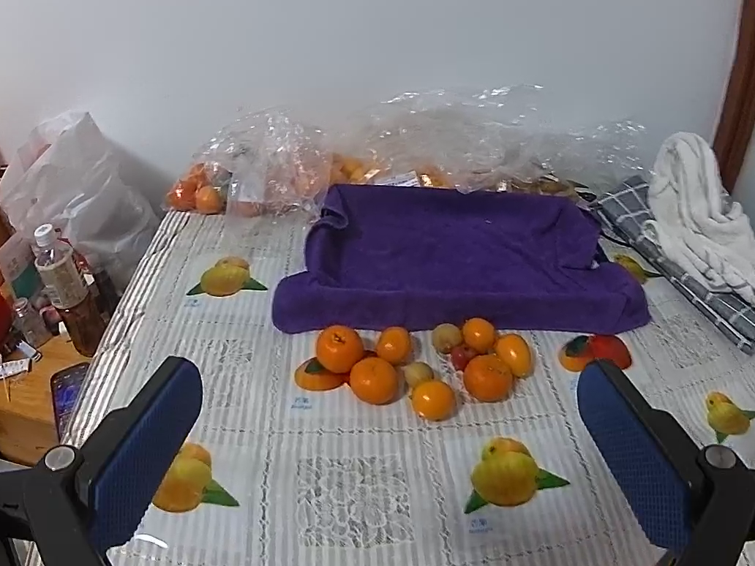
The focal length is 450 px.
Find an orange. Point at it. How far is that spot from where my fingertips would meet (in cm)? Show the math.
Where the fingertips would meet: at (390, 349), depth ≈ 13.1 cm
Orange: at (339, 346), depth ≈ 36.6 cm
Forward = object depth − fingertip depth = 36.6 − 13.1 = 23.5 cm
Right of the fingertips ≈ -4.3 cm
Down from the fingertips ≈ 6.1 cm
Straight-line distance = √(forward² + right² + down²) = √(23.5² + (-4.3)² + 6.1²) = 24.7 cm
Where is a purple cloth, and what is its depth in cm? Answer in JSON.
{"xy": [416, 257], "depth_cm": 51.2}
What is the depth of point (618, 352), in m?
0.406
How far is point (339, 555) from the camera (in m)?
0.241
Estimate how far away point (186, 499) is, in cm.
25.9
